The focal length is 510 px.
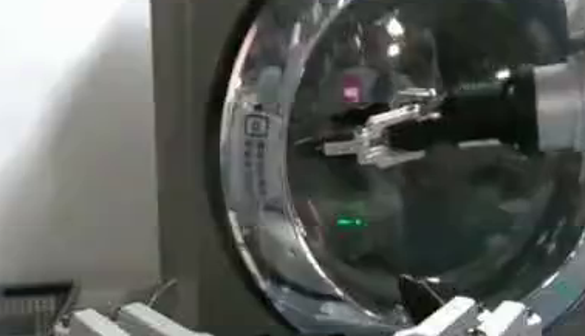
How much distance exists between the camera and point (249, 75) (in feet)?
1.68

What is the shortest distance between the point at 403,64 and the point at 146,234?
35.07 inches

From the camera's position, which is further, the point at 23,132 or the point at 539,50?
the point at 23,132

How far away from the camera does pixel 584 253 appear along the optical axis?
0.62 meters

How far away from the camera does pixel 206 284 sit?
0.57 m

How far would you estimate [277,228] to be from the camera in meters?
0.53

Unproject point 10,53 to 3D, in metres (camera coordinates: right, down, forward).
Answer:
(-0.657, -0.266, 1.148)

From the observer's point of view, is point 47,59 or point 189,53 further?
point 47,59

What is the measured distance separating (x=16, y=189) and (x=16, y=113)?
18.4cm

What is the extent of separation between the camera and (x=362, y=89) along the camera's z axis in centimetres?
58.8

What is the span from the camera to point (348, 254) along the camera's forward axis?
1.997 feet

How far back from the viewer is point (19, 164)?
1193mm

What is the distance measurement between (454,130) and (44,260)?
3.784ft

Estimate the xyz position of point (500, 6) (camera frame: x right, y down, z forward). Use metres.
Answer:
(0.237, -0.184, 0.593)

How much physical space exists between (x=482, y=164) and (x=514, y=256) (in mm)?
122

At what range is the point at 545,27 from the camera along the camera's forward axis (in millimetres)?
587

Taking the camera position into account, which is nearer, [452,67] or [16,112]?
[452,67]

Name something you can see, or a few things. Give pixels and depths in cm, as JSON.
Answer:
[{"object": "door", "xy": [395, 236], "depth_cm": 63.3}]
